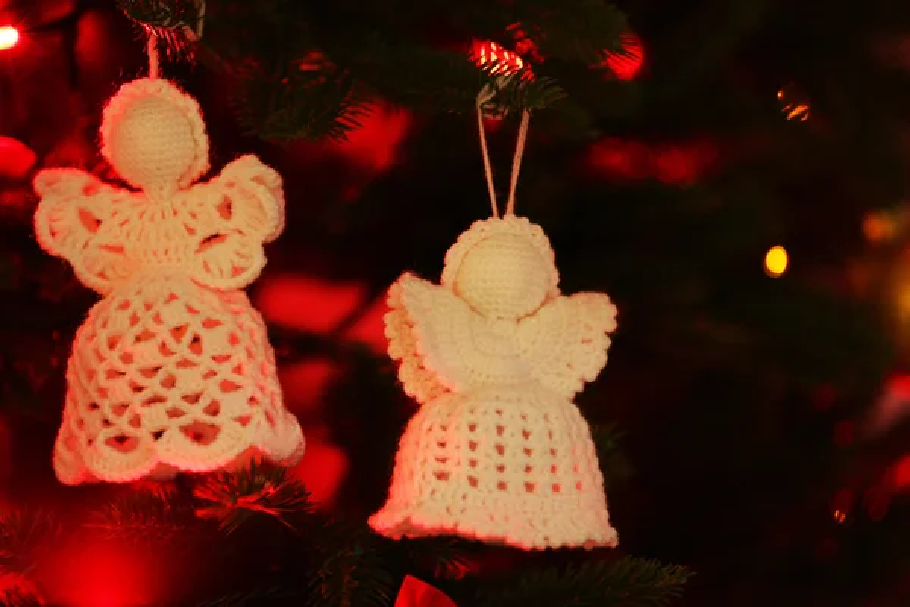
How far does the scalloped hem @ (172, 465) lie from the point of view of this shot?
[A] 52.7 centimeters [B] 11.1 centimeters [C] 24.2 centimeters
[A]

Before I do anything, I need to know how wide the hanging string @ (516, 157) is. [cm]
1.2 centimeters

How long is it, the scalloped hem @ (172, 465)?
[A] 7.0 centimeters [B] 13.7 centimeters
[A]

